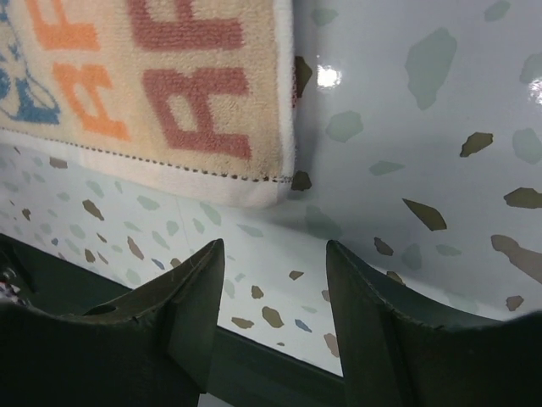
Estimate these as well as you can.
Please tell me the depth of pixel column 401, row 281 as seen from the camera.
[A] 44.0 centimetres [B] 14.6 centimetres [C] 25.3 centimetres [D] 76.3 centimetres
B
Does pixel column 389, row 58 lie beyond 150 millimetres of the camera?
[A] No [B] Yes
A
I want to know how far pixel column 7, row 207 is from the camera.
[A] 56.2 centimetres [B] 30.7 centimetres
B
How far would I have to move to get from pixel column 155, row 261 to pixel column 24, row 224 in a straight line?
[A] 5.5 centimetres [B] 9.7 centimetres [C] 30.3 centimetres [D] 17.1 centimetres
D
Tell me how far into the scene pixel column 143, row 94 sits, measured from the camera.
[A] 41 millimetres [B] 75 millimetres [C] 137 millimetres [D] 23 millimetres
C
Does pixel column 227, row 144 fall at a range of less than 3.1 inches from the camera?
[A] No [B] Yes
A
